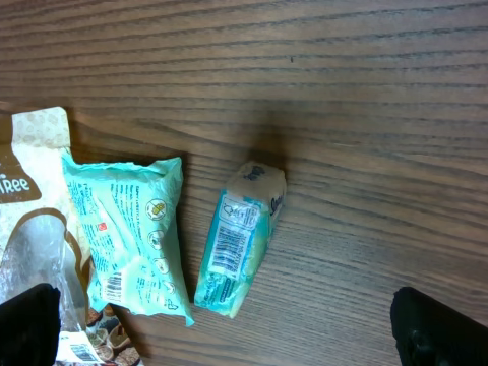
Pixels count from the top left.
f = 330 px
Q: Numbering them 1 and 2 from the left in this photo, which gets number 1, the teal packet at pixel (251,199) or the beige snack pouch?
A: The beige snack pouch.
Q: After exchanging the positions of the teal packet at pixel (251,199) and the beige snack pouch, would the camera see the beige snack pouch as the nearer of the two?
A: Yes.
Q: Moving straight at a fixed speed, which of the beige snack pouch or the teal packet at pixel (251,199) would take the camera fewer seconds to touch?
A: The teal packet.
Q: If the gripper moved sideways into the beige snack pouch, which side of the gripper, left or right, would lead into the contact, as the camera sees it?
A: Left.
